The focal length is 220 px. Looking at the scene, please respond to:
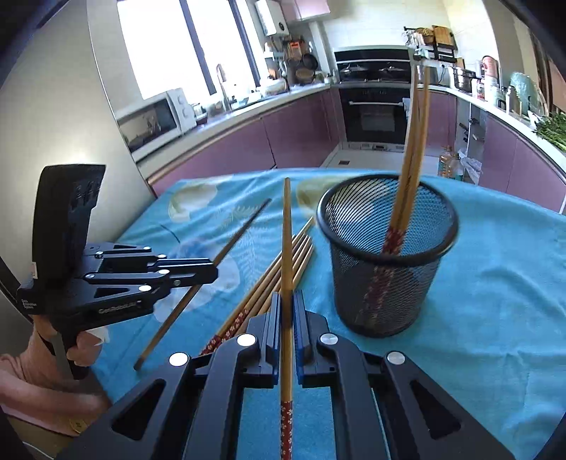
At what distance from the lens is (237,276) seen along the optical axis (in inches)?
9.33

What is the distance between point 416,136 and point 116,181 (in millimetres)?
601

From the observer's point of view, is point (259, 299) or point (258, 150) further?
point (258, 150)

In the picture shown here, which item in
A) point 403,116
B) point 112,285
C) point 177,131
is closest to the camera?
point 112,285

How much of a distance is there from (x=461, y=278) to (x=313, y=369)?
186 millimetres

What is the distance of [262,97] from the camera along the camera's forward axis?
5.542ft

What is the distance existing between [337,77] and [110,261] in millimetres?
2706

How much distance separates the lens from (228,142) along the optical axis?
854 mm

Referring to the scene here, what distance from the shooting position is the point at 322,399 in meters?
0.126

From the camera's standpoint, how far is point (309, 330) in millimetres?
86

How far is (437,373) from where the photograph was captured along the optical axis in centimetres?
11.1

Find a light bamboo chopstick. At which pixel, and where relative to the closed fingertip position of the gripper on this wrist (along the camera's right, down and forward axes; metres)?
(287, 241), offset (0.001, -0.039, 0.023)

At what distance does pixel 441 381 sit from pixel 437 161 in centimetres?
232.1

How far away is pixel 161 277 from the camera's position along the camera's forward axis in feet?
0.444

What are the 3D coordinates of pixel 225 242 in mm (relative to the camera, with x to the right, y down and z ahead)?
(-80, -4, 287)

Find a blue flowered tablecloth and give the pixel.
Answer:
(495, 283)

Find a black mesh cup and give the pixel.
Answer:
(417, 294)

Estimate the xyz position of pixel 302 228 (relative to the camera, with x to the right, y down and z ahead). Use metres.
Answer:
(0.022, -0.021, 0.270)

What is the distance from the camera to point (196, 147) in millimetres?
727

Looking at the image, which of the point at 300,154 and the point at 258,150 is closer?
the point at 258,150
